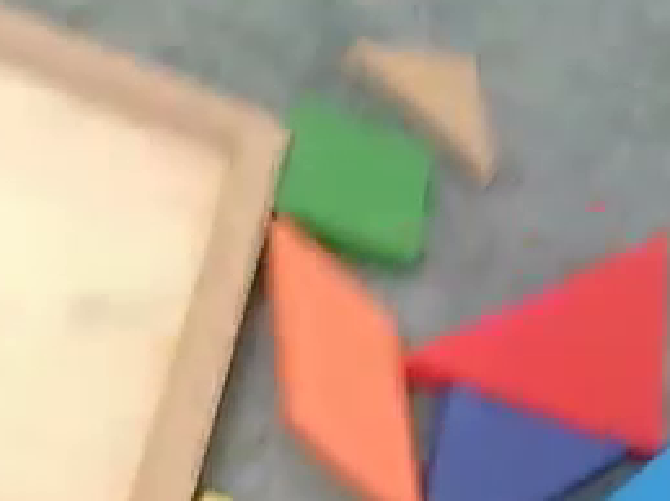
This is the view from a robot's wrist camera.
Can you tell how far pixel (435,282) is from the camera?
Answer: 27.1 cm.
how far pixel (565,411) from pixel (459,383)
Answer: 2.6 cm.
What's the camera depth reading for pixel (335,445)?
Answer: 24.1 cm.
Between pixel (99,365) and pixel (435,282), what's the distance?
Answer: 8.0 cm.
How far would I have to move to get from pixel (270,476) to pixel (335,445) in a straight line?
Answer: 1.5 cm.
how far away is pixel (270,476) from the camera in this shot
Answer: 23.4 cm.
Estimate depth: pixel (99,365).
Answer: 23.0 cm.
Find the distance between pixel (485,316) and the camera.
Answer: 27.1 cm.
